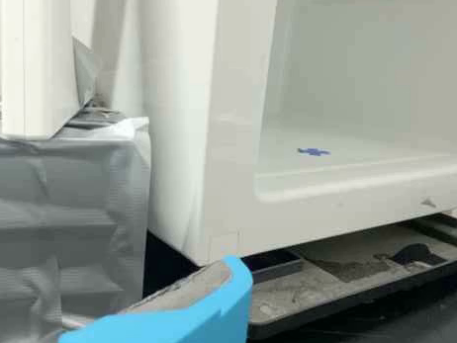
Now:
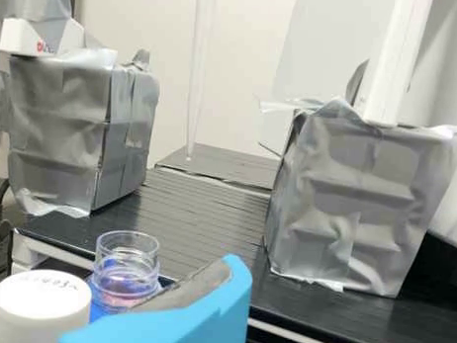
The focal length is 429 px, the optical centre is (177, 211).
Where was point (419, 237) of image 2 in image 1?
[140, 267]
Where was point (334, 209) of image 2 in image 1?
[18, 260]
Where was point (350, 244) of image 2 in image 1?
[57, 299]
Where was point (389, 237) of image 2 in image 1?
[103, 277]
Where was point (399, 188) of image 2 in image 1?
[92, 214]
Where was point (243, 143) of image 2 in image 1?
hidden
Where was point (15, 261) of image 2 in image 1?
out of view
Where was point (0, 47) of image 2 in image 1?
out of view
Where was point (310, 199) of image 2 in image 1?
out of view
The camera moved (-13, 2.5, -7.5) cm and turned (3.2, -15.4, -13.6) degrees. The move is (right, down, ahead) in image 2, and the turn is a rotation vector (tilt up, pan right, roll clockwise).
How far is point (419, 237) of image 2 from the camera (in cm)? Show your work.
Match in image 1: (140, 267)
Lens distortion: small
Corrected for the turn = (140, 267) rotated by (-3.2, 15.4, 13.6) degrees = (240, 295)
Parallax in x = 240 - 419 = -179 px
Pixels from centre = 240 - 177 = 63 px
Depth = (focal length · move right - pixels from centre · move ahead) / parallax = (429 · (-13) - 63 · (-7.5)) / (-179) = (-5577 - (-472.5)) / (-179) = -5104.5 / (-179) = 28.5 cm
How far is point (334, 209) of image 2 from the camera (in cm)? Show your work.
Match in image 1: (18, 260)
Lens distortion: small
Corrected for the turn = (18, 260) rotated by (-3.2, 15.4, 13.6) degrees = (129, 257)
Parallax in x = 129 - 334 = -205 px
Pixels from centre = 129 - 177 = -48 px
Depth = (focal length · move right - pixels from centre · move ahead) / parallax = (429 · (-13) - (-48) · (-7.5)) / (-205) = (-5577 - 360) / (-205) = -5937 / (-205) = 29.0 cm
